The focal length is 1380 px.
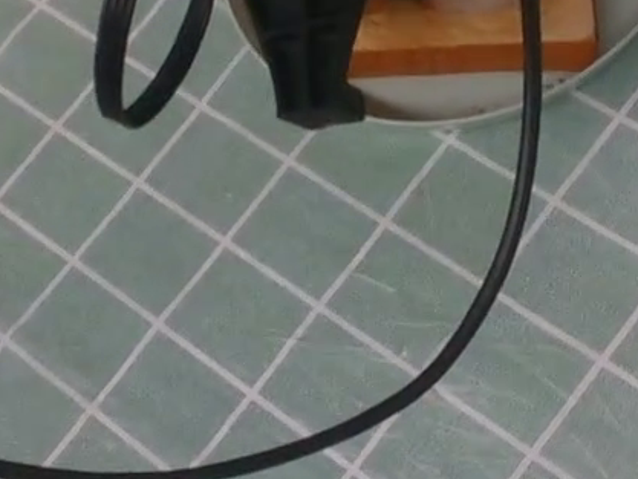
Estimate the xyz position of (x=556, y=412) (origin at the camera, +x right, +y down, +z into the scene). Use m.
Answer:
(0.081, 0.059, 0.469)

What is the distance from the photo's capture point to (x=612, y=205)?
0.495 metres

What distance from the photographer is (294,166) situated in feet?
1.774

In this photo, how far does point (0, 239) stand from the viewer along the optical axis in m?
0.567

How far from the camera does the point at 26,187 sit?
575 mm

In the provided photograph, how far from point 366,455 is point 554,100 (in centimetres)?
15.1

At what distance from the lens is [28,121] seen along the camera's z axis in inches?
23.18

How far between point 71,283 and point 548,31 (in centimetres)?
20.8

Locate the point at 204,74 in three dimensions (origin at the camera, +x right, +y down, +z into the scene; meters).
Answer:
(-0.047, -0.068, 0.572)

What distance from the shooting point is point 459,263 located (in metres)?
0.503

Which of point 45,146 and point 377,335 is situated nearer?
point 377,335

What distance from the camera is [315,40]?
40.8cm

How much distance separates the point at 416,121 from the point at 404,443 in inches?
4.70

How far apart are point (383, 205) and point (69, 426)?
0.473ft

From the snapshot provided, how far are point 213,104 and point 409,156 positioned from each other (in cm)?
8.8

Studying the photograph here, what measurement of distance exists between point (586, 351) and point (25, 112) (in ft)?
0.861

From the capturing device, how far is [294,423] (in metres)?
0.496

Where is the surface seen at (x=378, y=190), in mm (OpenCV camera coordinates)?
(23, -19, 525)

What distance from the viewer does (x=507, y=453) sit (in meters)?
0.468
